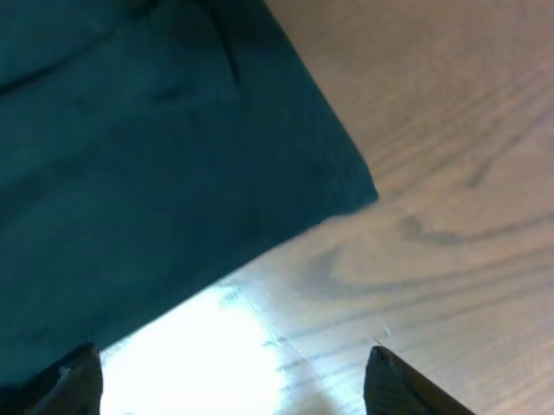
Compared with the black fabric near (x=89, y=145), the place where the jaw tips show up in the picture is lower.
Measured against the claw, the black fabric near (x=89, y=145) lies left.
